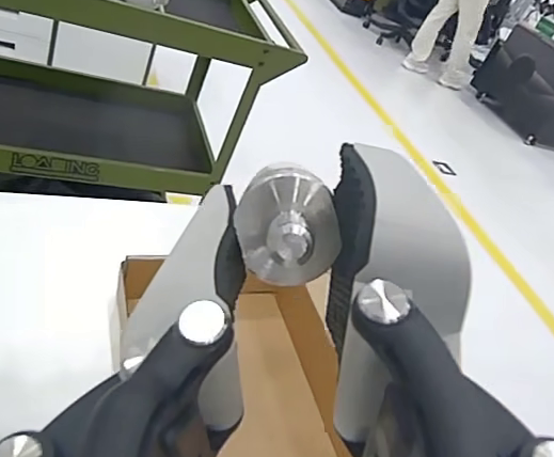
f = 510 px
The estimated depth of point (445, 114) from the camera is 348.1 cm.
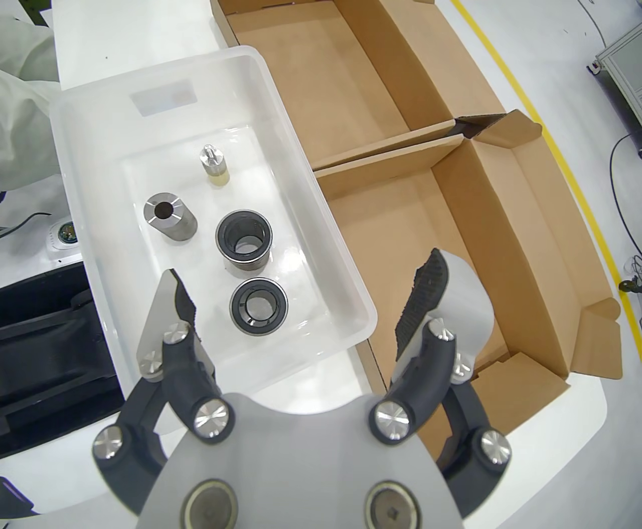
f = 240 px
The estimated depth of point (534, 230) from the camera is 34.3 cm.
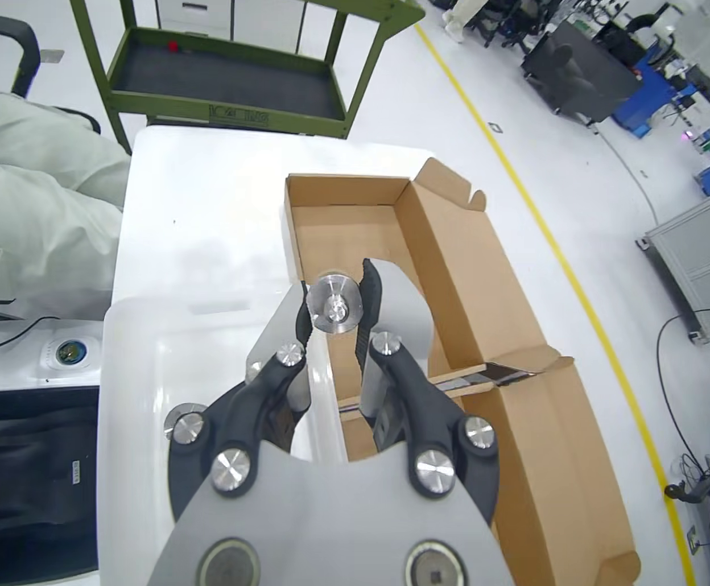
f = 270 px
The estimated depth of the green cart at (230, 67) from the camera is 81.8 cm.
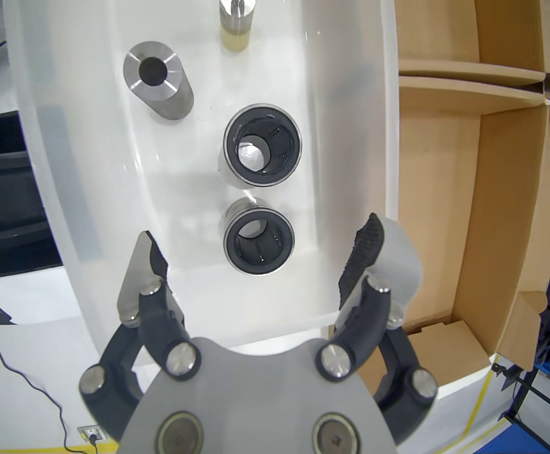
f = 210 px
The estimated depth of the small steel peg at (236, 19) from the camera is 13.7 cm.
